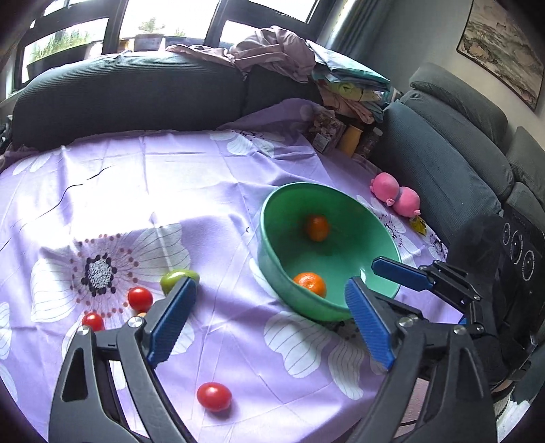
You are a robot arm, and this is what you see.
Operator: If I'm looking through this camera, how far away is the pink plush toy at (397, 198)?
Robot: 0.535 meters.
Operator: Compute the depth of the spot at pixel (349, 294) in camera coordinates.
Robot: 0.108 meters.
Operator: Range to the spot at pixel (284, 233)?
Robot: 0.313 meters.
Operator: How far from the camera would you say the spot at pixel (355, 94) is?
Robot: 0.581 meters.
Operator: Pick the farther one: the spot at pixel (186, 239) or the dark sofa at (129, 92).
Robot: The dark sofa at (129, 92).
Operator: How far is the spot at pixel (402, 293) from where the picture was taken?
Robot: 0.319 meters.
